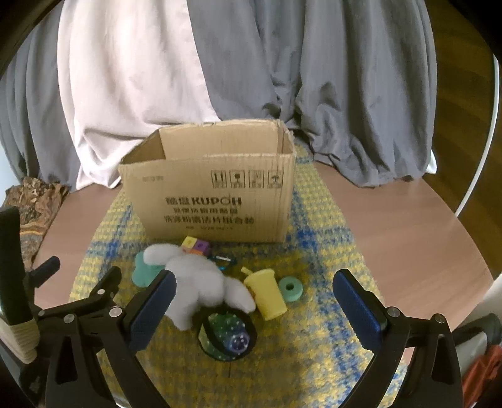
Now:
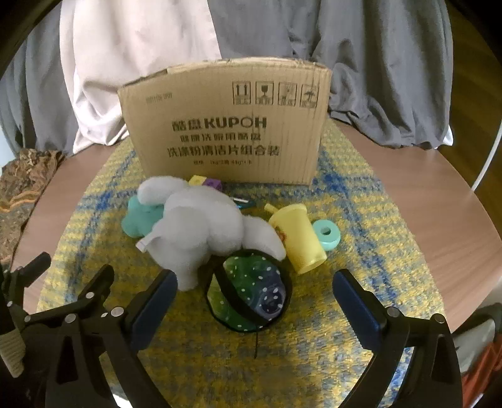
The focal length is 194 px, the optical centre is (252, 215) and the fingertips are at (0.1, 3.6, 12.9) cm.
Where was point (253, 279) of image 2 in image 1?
[226, 330]
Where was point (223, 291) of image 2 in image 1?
[207, 335]
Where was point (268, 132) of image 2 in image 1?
[243, 207]
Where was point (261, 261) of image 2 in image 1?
[232, 317]
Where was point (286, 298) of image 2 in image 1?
[250, 340]
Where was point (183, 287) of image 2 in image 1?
[182, 328]
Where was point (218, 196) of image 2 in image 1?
[205, 263]
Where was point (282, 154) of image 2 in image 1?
[257, 223]
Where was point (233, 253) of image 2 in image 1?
[216, 308]
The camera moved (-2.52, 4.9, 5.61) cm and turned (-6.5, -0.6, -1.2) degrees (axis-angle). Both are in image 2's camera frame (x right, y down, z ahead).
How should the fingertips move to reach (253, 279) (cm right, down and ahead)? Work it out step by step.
Match in image 1: (226, 330)
Lens distortion: too large to triangulate
Depth ~ 11.3 cm
Right of the camera ~ 0.0 cm
Down from the camera ~ 3.9 cm
Offset = (right, down, depth) - fingertips = (0.0, 3.9, 11.3) - (0.1, 3.6, 12.9) = (-0.1, 0.3, -1.6) cm
Between the fingers? yes
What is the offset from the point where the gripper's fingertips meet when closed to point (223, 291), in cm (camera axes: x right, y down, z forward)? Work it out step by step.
Match in image 1: (207, 335)
Lens distortion: too large to triangulate
Depth ~ 11.4 cm
Right of the camera ~ -1.9 cm
Down from the camera ~ 4.7 cm
Offset = (right, down, depth) - fingertips = (-1.9, 4.7, 11.4) - (0.1, 3.6, 12.9) = (-2.0, 1.1, -1.5) cm
Between the fingers? yes
